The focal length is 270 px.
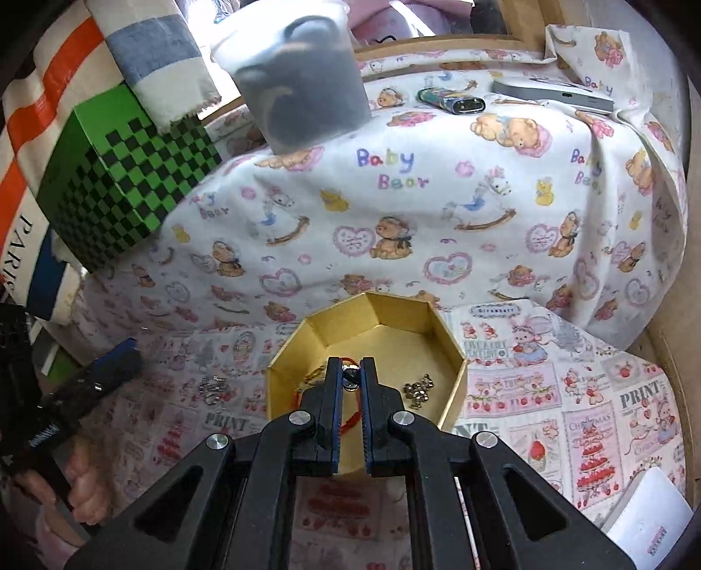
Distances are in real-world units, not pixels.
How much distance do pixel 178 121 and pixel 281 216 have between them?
129mm

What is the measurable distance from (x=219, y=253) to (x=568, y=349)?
28.7 centimetres

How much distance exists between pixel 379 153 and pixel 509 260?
11.8 centimetres

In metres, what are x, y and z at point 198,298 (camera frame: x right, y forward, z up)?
(-0.159, 0.250, -0.003)

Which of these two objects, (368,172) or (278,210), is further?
(278,210)

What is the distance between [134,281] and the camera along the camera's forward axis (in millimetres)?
240

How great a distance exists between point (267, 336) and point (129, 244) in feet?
0.522

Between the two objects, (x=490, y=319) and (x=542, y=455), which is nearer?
(x=542, y=455)

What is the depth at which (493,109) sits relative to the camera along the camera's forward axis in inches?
4.29

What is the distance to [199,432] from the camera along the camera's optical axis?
0.192 m

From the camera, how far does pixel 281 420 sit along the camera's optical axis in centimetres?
7.5

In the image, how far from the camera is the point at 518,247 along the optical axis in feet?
0.514

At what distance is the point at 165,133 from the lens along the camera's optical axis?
153mm

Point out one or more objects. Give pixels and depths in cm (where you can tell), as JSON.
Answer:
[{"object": "small metal charm", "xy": [351, 379], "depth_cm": 11.1}, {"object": "green checkered box", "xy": [127, 176]}, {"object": "lidded plastic tub", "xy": [302, 79], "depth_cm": 11.6}, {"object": "gold octagonal box", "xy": [394, 307], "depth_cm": 19.0}, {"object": "gold trinket", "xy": [419, 390], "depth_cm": 16.1}]

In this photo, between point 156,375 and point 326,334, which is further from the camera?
point 156,375

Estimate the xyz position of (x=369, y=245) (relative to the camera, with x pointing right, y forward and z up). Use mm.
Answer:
(12, 181, 34)

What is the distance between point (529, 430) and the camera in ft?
0.408

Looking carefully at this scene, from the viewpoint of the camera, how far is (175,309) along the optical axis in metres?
0.272
